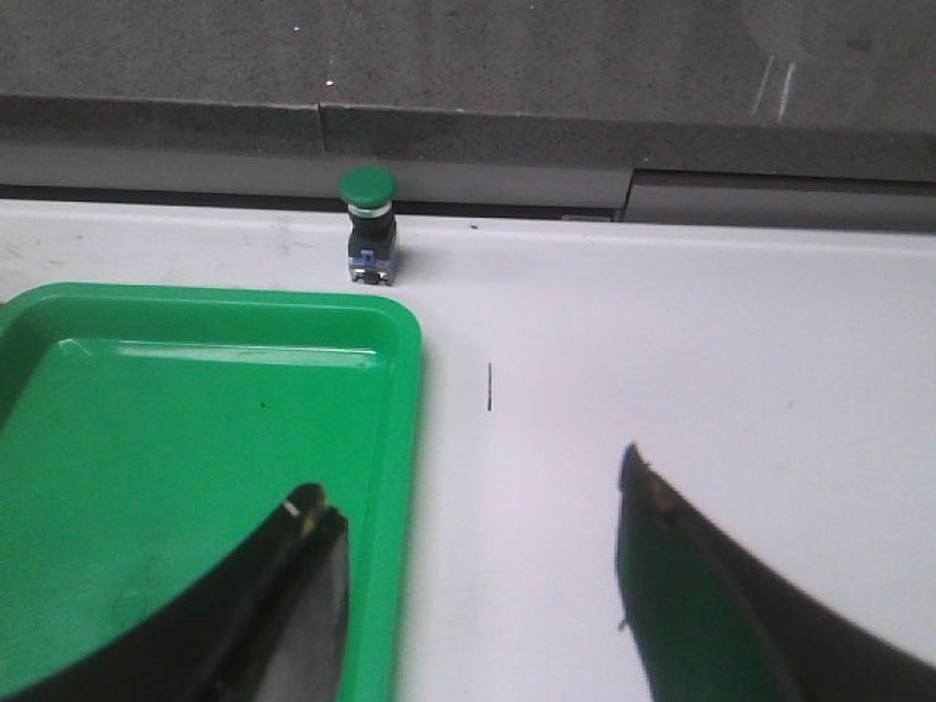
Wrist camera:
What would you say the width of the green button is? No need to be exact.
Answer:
3 cm
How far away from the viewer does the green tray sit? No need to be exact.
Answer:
43 cm
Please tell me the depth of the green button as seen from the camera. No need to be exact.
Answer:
46 cm
